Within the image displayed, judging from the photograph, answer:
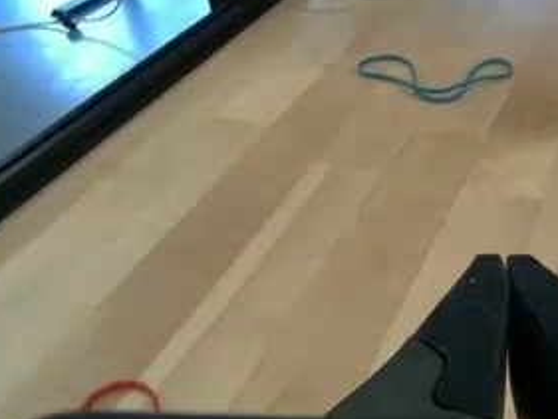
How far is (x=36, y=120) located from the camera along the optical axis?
228.3cm

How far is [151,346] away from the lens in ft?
1.035

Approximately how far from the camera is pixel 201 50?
0.529 metres

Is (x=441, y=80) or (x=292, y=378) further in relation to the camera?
(x=441, y=80)

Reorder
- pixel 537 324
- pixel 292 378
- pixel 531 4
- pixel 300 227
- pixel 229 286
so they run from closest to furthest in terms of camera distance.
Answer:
pixel 537 324
pixel 292 378
pixel 229 286
pixel 300 227
pixel 531 4

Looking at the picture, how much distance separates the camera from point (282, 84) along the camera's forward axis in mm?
481

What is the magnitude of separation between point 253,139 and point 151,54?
0.423 ft

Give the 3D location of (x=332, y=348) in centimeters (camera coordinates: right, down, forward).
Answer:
(2.5, 6.2, 29.2)

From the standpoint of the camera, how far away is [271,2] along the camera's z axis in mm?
591

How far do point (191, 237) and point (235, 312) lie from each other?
65mm

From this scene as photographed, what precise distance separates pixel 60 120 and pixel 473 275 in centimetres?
40.6

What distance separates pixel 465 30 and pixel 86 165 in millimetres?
302

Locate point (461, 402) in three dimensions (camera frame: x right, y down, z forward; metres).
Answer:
(0.017, 0.018, 0.059)

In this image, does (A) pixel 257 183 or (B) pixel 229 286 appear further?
(A) pixel 257 183

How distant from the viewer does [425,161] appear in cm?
38.3

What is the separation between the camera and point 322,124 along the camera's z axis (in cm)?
43.3

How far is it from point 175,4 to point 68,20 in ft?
1.433

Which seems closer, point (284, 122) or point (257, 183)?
point (257, 183)

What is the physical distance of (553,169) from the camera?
35.5 cm

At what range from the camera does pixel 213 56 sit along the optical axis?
53.4 cm

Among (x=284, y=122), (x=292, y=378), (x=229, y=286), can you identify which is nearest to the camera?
(x=292, y=378)

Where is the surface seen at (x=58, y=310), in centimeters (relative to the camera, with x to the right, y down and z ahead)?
(-10.3, 4.8, 34.5)

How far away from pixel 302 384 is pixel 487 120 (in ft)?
0.723
